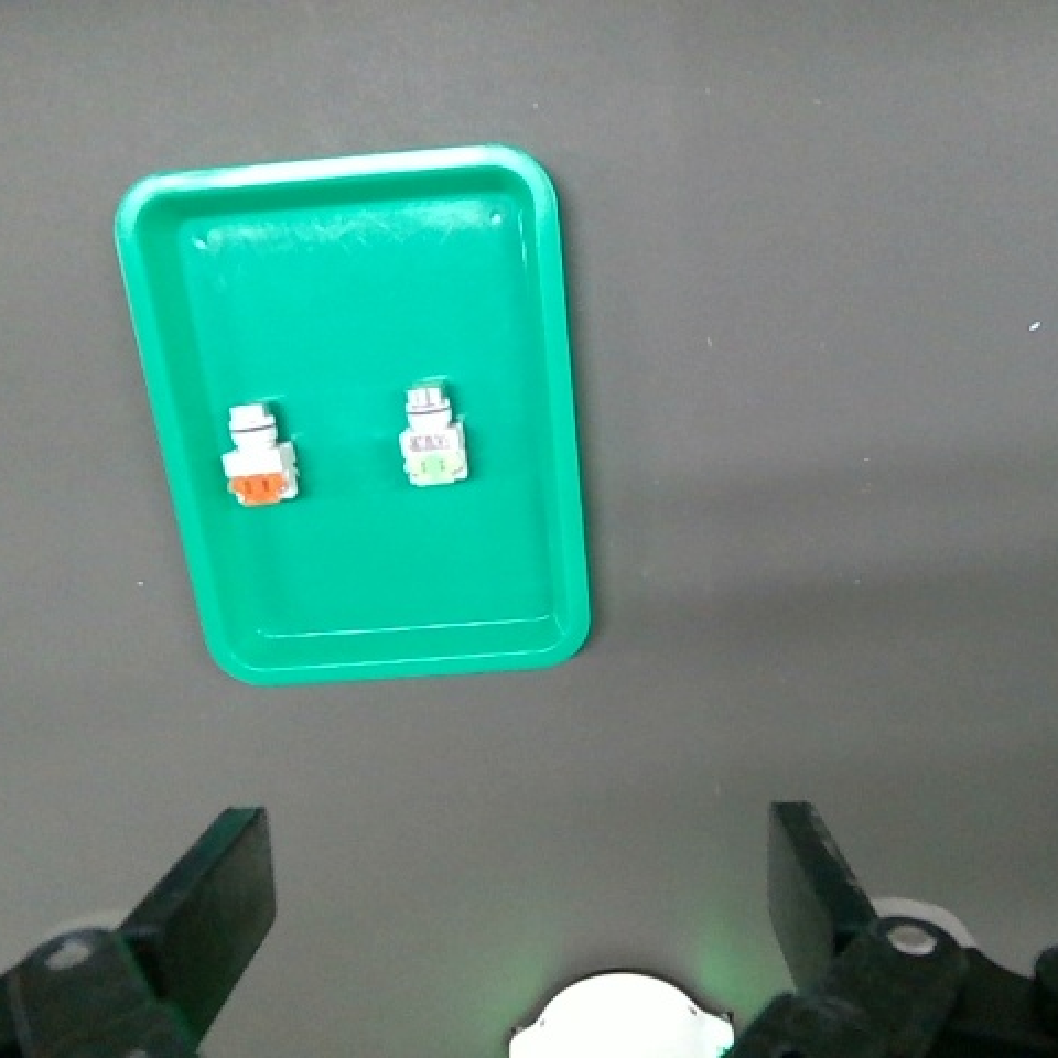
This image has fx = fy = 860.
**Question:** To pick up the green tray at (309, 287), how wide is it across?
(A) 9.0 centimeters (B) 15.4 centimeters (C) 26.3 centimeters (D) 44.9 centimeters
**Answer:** C

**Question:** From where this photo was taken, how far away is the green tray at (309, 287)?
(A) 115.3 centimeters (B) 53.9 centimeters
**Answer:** B

